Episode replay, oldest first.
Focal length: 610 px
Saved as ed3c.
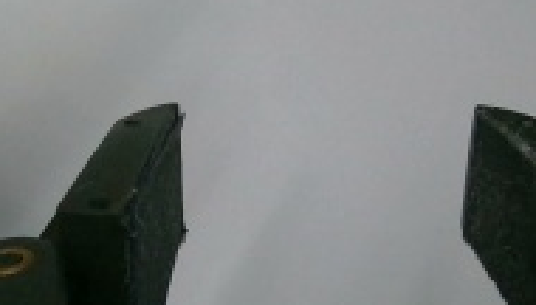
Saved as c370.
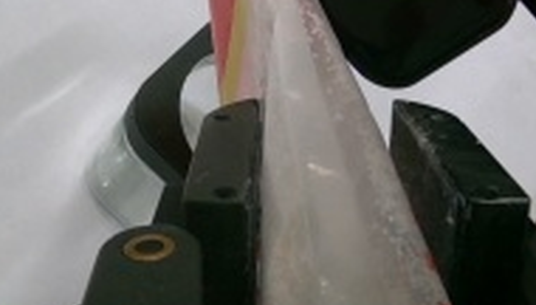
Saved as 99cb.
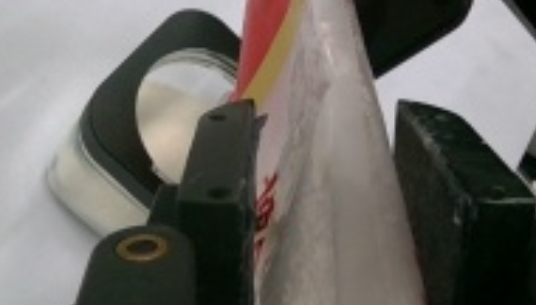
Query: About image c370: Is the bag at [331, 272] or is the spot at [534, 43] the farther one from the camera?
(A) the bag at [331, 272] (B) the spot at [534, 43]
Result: B
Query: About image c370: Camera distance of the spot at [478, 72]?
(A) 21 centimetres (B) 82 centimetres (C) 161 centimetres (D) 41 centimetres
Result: D
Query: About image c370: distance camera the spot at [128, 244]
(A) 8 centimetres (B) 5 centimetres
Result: A
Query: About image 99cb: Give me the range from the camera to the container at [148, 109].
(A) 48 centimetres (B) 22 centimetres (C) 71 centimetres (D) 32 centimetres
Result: B
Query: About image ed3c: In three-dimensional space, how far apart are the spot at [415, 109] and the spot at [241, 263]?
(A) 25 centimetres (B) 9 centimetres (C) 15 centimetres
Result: B
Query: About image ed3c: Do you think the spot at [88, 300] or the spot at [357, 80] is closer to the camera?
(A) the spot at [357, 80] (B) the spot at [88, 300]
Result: B
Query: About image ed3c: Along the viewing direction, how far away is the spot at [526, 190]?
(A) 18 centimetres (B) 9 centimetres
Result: B
